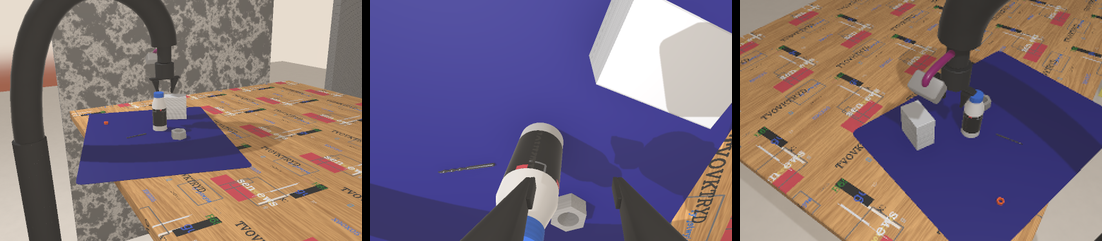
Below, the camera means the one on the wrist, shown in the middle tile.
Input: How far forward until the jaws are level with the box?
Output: about 1.0 inches
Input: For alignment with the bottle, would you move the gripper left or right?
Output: left
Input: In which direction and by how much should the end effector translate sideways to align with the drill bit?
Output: left 4.4 inches
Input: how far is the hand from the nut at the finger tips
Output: about 6.7 inches
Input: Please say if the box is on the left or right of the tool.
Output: right
